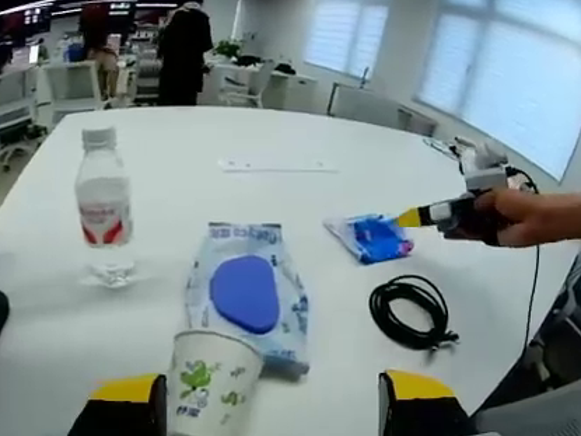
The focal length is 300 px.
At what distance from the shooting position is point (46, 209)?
35.3cm

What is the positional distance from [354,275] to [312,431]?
0.224 metres

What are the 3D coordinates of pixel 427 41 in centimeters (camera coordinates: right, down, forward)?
(142.0, -184.4, 241.8)

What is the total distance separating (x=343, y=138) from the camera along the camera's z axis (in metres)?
1.024

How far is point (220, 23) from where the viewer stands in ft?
16.771

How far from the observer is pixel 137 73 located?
7.652 ft

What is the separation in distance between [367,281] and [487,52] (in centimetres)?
276.9

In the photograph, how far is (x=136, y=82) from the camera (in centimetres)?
234.0

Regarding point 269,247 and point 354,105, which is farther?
point 354,105

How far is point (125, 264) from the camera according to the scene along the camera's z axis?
27.0 cm

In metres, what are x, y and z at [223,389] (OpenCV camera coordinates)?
(-0.043, 0.112, 0.168)

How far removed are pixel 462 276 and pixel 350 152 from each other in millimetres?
550

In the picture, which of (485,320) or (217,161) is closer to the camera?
(485,320)

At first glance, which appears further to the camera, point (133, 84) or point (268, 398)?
point (133, 84)

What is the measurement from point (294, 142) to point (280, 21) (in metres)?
5.089

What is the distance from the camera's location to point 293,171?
0.646 meters

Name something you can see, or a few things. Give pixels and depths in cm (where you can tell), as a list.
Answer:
- blue packet (371, 239): 44.2 cm
- water bottle (104, 210)
- paper cup (209, 390): 16.3 cm
- coiled black cable (412, 310)
- table (279, 145): 78.6 cm
- wipes pack (244, 299): 29.2 cm

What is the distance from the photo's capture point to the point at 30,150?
6.465ft
